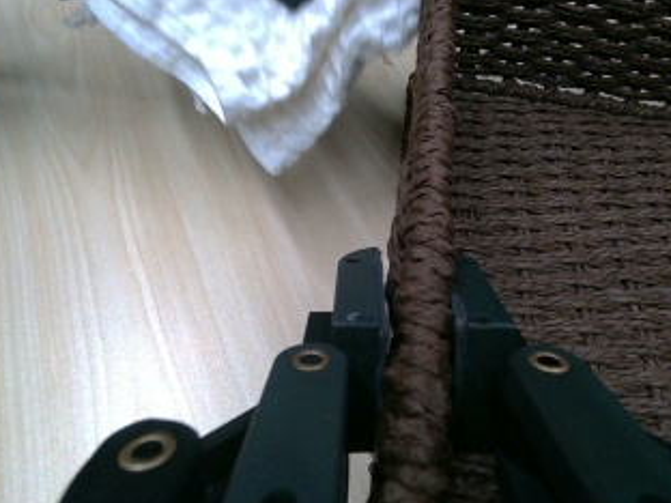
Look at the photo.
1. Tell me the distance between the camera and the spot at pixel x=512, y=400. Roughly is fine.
Approximately 6 centimetres.
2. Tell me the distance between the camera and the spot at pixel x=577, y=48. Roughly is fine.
Approximately 26 centimetres.
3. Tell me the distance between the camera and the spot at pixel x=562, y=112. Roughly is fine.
Approximately 27 centimetres.
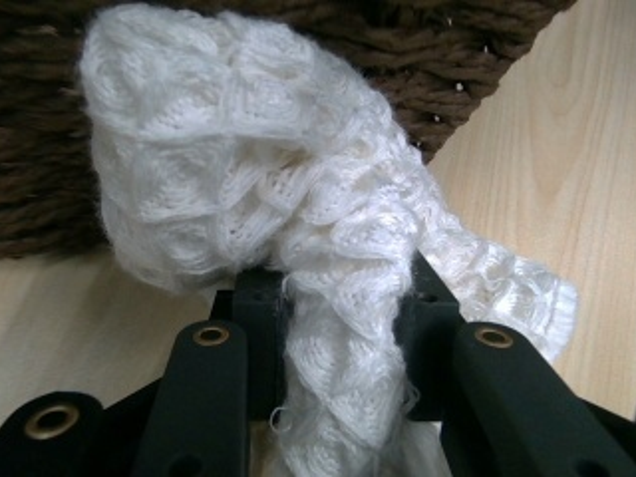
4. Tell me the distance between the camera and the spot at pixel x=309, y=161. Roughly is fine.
Approximately 7 centimetres.
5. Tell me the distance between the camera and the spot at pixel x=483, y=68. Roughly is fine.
Approximately 10 centimetres.
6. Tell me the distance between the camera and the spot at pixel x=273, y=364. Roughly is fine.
Approximately 8 centimetres.
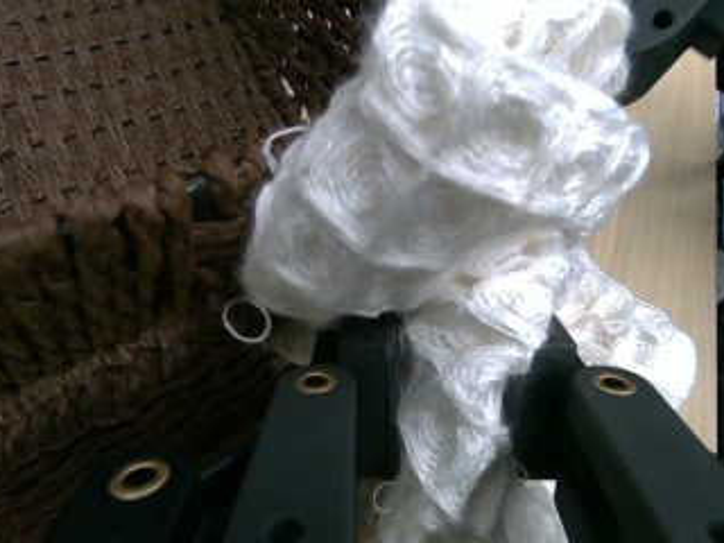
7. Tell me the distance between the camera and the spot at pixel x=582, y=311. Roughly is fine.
Approximately 10 centimetres.
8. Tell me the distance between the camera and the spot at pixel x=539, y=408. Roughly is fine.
Approximately 7 centimetres.
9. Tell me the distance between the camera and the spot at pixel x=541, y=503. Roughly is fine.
Approximately 8 centimetres.
